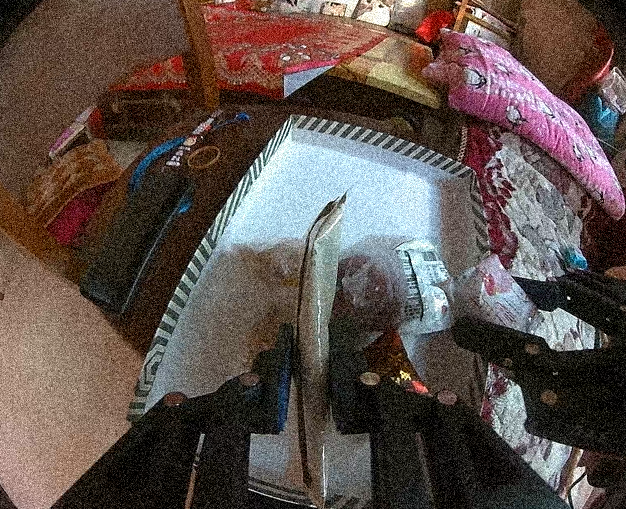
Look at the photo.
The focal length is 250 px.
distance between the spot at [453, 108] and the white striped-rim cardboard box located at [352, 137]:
31.4 cm.
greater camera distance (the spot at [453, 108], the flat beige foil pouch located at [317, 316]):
The spot at [453, 108].
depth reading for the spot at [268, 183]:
24.0 cm.
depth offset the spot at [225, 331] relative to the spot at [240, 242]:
-3.8 cm.
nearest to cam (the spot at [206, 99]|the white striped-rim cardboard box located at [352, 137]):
The white striped-rim cardboard box located at [352, 137].
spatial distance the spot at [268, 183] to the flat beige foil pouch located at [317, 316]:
17.7 cm.
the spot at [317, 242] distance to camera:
10.9 cm.
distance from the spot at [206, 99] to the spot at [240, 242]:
27.1 cm.
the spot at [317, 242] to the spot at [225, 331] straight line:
11.0 cm.
